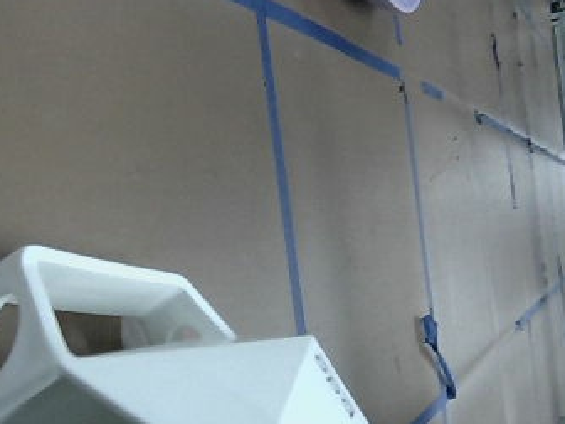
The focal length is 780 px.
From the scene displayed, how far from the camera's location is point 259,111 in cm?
34.6

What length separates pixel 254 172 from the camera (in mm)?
333

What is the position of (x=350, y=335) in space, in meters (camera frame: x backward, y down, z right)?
(-0.413, 0.066, 0.036)

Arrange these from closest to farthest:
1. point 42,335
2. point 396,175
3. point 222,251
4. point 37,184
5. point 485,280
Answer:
point 42,335
point 37,184
point 222,251
point 396,175
point 485,280

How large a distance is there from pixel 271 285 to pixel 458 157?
441 millimetres

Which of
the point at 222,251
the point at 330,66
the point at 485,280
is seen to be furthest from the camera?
the point at 485,280

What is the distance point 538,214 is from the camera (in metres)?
1.286

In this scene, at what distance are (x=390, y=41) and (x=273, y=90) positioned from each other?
0.226 m

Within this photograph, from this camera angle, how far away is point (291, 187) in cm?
36.7

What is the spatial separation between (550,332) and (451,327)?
69.5cm

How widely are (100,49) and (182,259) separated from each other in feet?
0.248

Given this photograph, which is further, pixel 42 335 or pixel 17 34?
pixel 17 34

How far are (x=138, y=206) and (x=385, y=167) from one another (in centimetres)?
28.6

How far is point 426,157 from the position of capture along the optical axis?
620mm

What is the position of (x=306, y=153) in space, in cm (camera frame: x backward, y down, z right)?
(-39.0, -2.9, 1.2)

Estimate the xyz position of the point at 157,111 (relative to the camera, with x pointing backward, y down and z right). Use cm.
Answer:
(-26.8, -3.4, -4.3)

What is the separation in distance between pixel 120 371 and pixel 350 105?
333mm

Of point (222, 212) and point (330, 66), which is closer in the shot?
point (222, 212)

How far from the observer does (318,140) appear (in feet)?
1.337

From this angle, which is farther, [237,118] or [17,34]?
[237,118]

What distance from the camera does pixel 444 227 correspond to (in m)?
0.653

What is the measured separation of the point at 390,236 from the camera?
0.505 metres

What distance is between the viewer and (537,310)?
1.131 m
